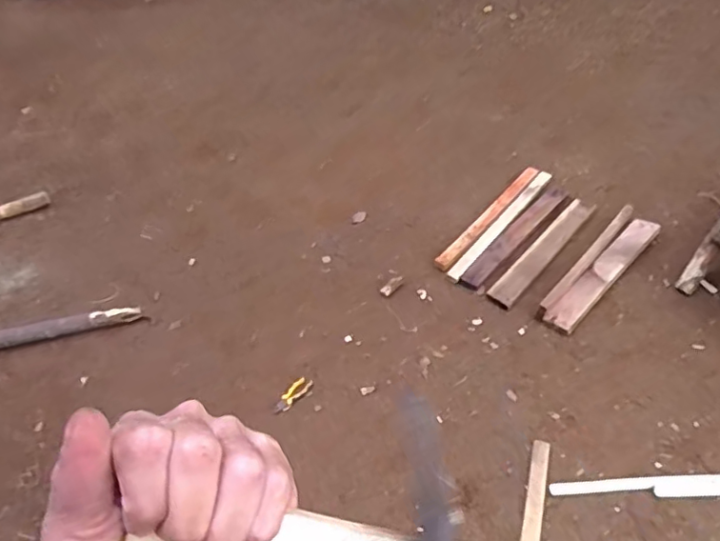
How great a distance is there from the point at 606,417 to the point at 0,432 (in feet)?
6.460

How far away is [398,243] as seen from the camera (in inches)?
89.14

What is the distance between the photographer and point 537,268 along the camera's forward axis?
6.989 feet

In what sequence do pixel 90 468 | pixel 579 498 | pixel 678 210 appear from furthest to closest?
1. pixel 678 210
2. pixel 579 498
3. pixel 90 468

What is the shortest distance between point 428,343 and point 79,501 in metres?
1.783

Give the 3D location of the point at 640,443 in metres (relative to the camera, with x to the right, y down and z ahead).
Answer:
(0.823, 0.507, 1.636)

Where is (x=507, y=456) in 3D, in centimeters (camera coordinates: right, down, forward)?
(42.9, 54.3, 162.7)

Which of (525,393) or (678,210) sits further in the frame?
(678,210)

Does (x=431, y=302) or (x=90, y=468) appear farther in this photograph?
(x=431, y=302)

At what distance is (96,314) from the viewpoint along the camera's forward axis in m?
2.085

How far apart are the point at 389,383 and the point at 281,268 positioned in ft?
2.373

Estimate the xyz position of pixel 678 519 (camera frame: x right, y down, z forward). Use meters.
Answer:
(0.842, 0.659, 1.475)

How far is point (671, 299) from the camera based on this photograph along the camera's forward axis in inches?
79.16

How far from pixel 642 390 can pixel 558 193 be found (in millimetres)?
950

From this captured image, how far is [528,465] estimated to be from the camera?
160.4cm

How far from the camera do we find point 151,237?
2455mm

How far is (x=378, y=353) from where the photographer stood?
6.194ft

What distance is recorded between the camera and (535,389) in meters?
1.784

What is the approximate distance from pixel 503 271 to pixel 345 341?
0.672 meters

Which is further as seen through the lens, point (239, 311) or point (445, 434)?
point (239, 311)

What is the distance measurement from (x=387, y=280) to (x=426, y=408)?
1.822ft

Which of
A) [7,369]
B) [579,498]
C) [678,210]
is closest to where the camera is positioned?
[579,498]

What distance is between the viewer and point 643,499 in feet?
4.984
